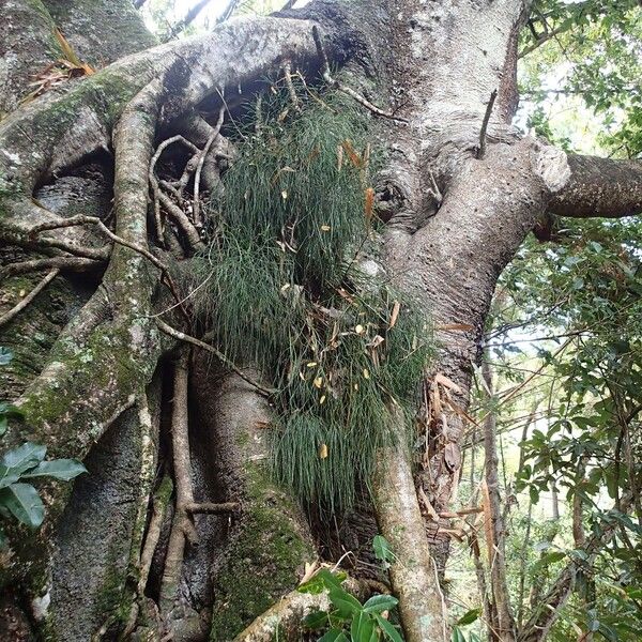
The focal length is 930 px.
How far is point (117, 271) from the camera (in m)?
2.761
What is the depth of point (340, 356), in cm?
292.6
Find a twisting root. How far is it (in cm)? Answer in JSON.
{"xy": [182, 488], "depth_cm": 281.8}
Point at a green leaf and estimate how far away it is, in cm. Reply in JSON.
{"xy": [58, 470], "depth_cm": 210.4}
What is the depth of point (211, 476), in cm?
291.0
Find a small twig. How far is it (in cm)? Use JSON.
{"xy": [115, 239], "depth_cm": 268.5}
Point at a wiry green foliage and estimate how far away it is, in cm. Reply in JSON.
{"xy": [310, 297], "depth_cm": 307.6}
